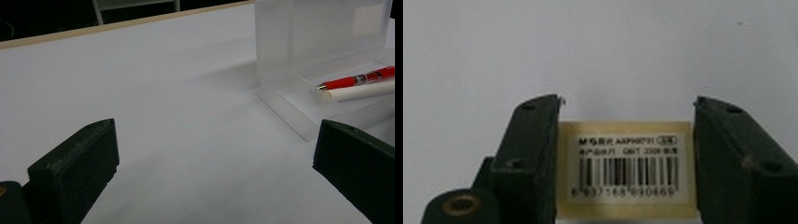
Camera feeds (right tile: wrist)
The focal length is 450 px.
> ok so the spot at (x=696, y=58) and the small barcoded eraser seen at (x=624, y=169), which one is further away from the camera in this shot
the spot at (x=696, y=58)
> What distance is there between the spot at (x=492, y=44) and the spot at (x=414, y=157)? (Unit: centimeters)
4.5 centimeters
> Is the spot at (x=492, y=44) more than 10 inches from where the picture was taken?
no
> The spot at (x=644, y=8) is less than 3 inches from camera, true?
no
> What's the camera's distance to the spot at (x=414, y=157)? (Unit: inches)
5.5 inches
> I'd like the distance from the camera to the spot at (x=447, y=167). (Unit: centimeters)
13.9 centimeters
